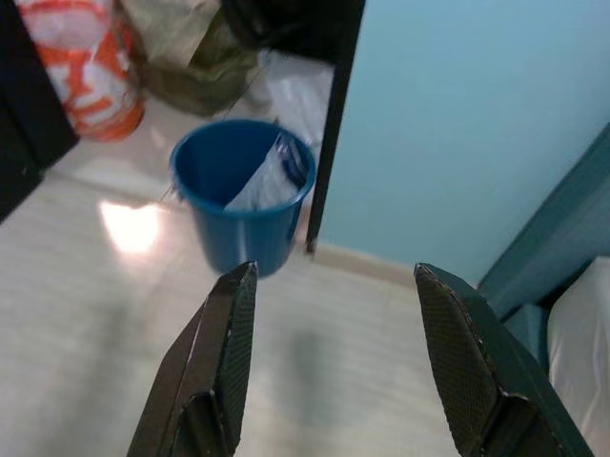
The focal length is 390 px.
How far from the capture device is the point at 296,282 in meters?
0.954

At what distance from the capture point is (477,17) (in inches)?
20.20

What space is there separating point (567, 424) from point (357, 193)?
0.752m

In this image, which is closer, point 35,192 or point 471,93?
point 471,93

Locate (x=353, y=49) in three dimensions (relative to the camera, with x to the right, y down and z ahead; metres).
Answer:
(0.074, -0.272, 0.594)

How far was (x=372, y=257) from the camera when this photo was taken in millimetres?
935

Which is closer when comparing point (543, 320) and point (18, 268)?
point (543, 320)

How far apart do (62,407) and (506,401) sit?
2.997 ft

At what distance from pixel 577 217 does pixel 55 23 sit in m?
1.426

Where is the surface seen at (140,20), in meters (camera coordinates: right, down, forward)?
(-0.452, -0.566, 1.061)

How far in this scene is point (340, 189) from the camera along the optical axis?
0.813m

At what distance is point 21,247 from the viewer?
94.7 centimetres

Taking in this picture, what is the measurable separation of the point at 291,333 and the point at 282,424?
183 mm

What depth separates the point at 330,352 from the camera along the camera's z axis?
851 mm

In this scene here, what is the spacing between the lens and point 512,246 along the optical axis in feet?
2.586

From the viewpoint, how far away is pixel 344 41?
590 millimetres

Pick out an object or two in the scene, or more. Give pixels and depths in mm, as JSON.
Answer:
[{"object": "bucket", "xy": [243, 190], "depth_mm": 971}]

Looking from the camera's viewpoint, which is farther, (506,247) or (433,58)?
(506,247)
